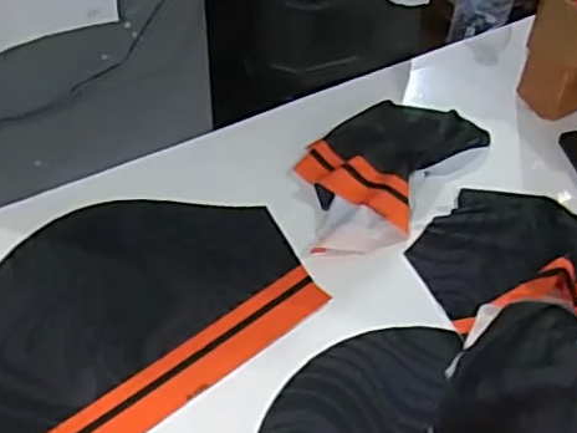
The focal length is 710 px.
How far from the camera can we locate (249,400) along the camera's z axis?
0.713 metres

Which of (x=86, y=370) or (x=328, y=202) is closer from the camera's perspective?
(x=86, y=370)

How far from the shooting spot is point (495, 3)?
3.677 ft

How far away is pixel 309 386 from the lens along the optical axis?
0.725m

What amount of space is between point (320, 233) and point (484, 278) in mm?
195

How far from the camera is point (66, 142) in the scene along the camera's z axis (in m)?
0.832

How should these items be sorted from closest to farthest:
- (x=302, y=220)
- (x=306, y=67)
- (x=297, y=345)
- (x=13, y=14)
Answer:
(x=13, y=14) < (x=297, y=345) < (x=302, y=220) < (x=306, y=67)

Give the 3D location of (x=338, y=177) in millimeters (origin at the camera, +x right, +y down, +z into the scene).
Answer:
(62, -48, 869)

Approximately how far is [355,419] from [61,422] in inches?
11.35

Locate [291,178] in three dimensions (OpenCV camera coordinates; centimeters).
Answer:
(0.4, -4.8, 89.7)

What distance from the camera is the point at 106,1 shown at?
0.725 metres

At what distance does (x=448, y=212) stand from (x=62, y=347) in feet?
1.536

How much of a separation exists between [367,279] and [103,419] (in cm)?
31.7

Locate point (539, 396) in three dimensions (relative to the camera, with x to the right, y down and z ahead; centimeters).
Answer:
(16.1, 11.5, 45.4)

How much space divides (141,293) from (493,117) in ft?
1.728

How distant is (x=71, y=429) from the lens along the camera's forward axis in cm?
69.9

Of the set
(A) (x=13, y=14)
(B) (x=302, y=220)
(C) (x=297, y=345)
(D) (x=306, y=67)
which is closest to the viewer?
(A) (x=13, y=14)

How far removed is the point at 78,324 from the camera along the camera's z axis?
77.0cm

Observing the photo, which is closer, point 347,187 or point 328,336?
point 328,336

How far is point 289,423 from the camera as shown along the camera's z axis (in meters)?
0.700

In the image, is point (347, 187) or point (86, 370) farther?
point (347, 187)

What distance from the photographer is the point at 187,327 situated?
2.577 ft

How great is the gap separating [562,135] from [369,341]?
1.378ft
